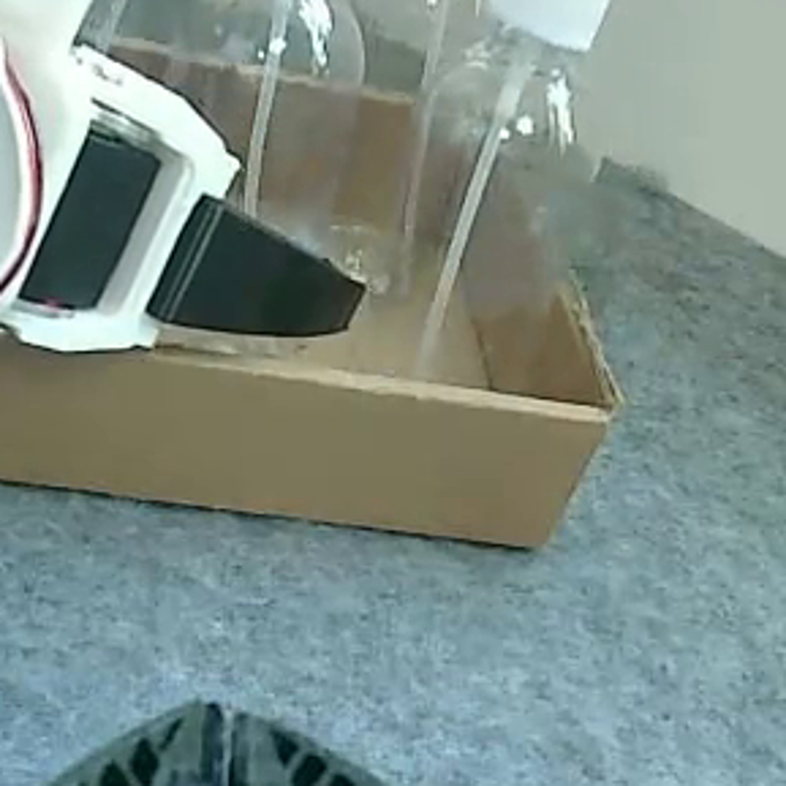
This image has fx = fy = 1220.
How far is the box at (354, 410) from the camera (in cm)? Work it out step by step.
Actual size ≈ 13.1 cm
Edge pixels: (17, 482), (602, 358)
Size in the image = sqrt((602 - 17)^2 + (482 - 358)^2) = 598 px
Depth = focal length * actual size / size in the image = 1220 * 13.1 / 598 = 26.7 cm
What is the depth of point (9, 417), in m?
0.25
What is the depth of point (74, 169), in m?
0.20
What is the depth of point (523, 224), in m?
0.26
